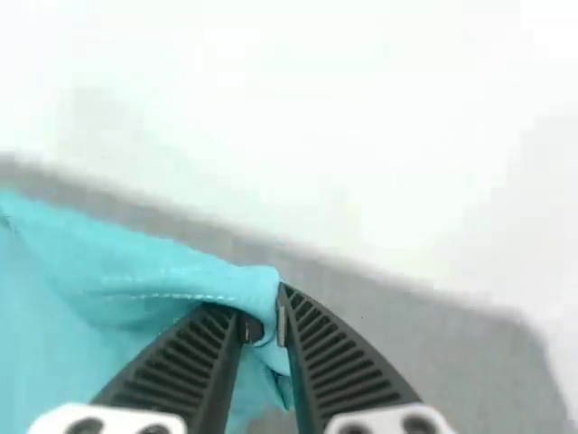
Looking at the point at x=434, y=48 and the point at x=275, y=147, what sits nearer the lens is the point at x=434, y=48.
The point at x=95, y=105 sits 17.8 in from the camera.
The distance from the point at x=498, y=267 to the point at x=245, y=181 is 14.8 in.
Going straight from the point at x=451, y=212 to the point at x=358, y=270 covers 5.6 in.
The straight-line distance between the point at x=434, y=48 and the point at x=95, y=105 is 14.4 in.
